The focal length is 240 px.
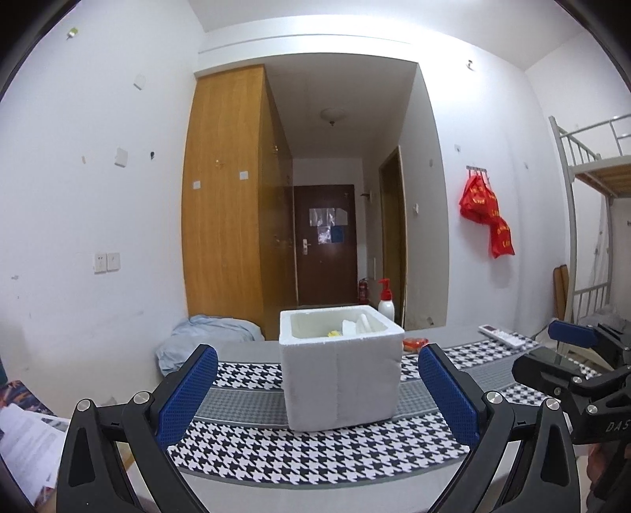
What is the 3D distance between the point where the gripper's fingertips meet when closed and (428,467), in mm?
281

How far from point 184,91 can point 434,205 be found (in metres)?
2.111

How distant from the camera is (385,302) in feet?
1.880

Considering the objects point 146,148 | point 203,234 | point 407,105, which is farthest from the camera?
point 407,105

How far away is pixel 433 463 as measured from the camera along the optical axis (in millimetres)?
225

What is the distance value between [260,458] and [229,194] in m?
1.570

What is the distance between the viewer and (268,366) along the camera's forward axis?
0.563m

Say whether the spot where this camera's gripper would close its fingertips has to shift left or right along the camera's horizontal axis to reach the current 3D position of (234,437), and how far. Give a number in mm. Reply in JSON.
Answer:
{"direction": "left", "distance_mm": 132}

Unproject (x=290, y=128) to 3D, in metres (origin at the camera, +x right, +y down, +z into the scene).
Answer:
(-0.354, -1.891, 2.734)

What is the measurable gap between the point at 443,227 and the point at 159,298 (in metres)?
1.922

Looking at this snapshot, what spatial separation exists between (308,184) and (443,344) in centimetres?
383.1

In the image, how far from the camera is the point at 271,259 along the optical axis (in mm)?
1976

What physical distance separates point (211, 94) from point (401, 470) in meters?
2.268

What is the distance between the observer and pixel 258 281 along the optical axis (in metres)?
1.585

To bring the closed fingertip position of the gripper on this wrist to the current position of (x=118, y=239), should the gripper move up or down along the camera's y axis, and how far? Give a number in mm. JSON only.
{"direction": "up", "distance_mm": 209}

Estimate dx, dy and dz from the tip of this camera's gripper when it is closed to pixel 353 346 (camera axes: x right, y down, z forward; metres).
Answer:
(0.048, 0.061, 0.183)

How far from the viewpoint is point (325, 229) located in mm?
4047

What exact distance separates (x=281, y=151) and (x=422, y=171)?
1656mm

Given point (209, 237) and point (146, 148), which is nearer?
point (146, 148)

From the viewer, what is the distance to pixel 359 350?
316mm

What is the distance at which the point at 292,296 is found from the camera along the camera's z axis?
3439 millimetres

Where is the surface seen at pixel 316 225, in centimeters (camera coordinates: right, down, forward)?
(-2.1, -82.8, 404.0)

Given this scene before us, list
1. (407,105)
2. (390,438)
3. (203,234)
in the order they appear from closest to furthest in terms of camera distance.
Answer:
(390,438) → (203,234) → (407,105)

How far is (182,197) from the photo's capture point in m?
1.506

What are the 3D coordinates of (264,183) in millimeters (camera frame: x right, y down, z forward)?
(-401, -683, 1696)

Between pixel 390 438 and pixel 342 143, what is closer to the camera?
pixel 390 438
